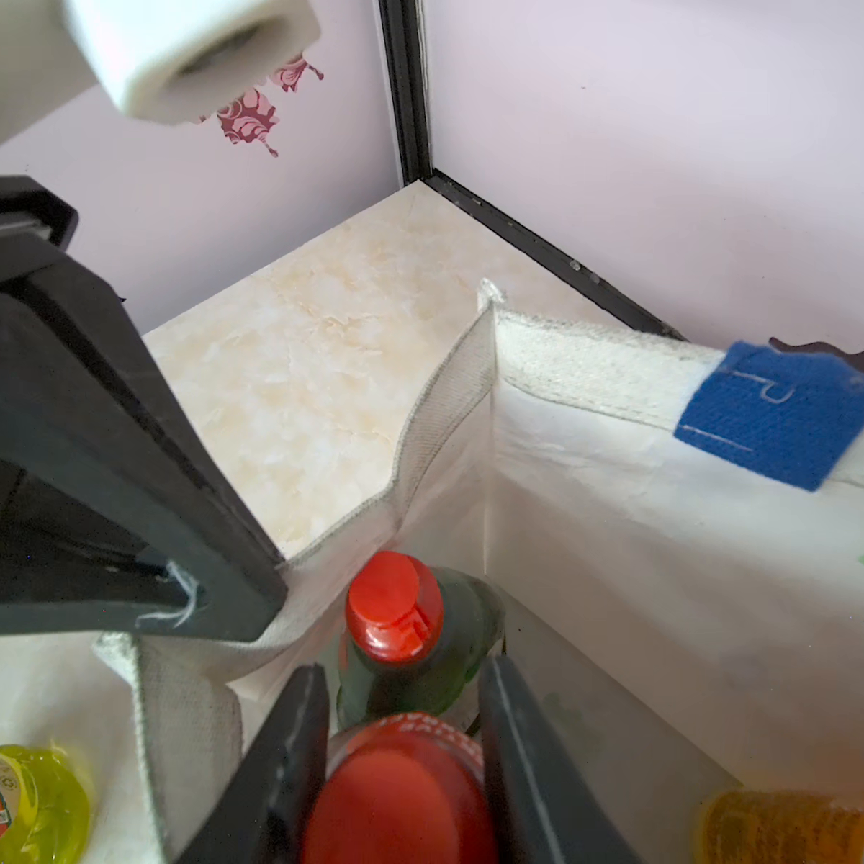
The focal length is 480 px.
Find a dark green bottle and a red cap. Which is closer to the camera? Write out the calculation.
Dark green bottle: pixel (425, 616), depth ≈ 11.5 cm
Red cap: pixel (401, 802), depth ≈ 6.7 cm
Compare the depths: 6.7 < 11.5
Closer to the camera: red cap
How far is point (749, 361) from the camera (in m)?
0.13
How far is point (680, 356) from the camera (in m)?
0.14
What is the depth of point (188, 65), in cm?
6.6
